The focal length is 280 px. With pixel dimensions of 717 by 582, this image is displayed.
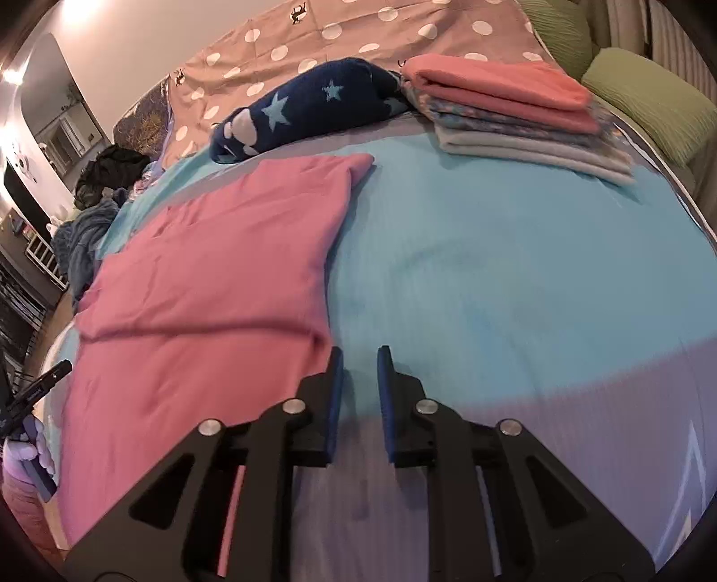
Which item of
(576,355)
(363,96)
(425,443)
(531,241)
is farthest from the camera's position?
(363,96)

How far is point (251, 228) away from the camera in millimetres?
210

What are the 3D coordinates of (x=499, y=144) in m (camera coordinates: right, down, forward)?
(0.118, -0.116, 0.187)

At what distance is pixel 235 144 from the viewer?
1.245 feet

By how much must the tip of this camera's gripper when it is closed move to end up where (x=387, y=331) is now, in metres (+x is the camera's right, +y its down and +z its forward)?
(0.013, -0.014, 0.001)

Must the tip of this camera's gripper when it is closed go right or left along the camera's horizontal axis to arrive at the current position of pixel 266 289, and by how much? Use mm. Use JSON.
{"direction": "left", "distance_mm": 56}

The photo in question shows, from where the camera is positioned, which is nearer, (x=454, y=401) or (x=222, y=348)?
(x=454, y=401)

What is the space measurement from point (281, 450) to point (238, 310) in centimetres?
11.6

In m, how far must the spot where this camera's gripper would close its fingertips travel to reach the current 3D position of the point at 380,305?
0.029

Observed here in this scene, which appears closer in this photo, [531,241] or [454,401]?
[454,401]

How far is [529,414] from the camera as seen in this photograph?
0.088 m

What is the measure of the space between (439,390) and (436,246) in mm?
82

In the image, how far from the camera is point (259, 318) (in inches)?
5.76

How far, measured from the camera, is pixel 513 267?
0.133m

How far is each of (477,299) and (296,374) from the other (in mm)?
95

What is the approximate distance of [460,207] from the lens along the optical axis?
0.549 feet

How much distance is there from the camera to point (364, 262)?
160mm

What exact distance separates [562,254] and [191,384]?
23.5 cm

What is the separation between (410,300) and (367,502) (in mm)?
98

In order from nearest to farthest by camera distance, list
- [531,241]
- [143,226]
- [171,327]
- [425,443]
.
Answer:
[425,443] → [531,241] → [171,327] → [143,226]

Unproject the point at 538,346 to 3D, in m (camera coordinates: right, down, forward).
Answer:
(0.083, 0.029, 0.104)

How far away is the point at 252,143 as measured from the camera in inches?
14.37

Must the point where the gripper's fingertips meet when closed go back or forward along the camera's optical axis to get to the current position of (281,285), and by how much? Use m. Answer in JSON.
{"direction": "forward", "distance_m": 0.026}

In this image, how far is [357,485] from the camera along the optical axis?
9.1 cm

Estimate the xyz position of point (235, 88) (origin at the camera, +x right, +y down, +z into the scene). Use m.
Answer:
(-0.448, -0.712, 0.738)

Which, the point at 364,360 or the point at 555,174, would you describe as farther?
the point at 555,174

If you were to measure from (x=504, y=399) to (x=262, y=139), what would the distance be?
1.364 ft
